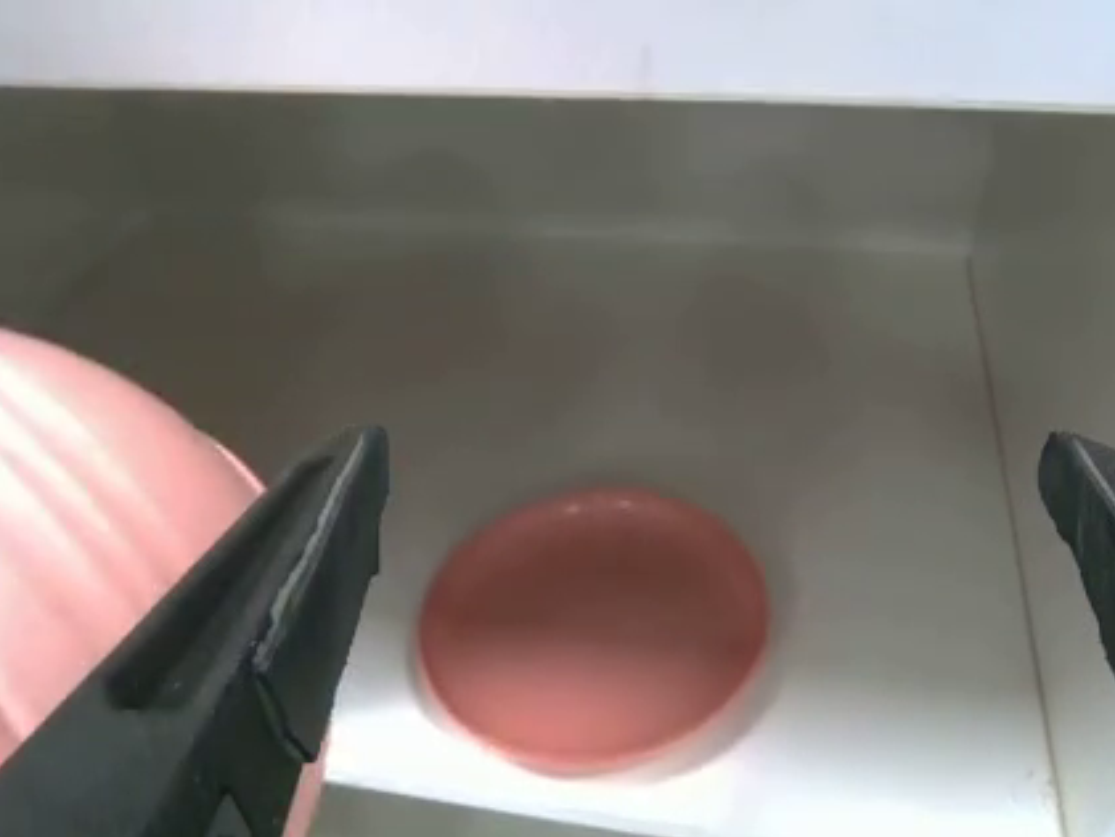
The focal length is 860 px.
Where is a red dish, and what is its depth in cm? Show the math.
Pixel: (594, 631)
Edges: (414, 633), (769, 633)
Span in the image = 769 - 414 = 355 px
True span: about 17.8 cm
Distance from the camera = focal length * true span / span in the image = 860 * 17.8 / 355 = 43.1 cm
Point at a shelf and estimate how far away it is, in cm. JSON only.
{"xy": [925, 780], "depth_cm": 37.9}
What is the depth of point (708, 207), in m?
0.707
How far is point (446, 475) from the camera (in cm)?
54.8
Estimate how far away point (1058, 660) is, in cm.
38.8
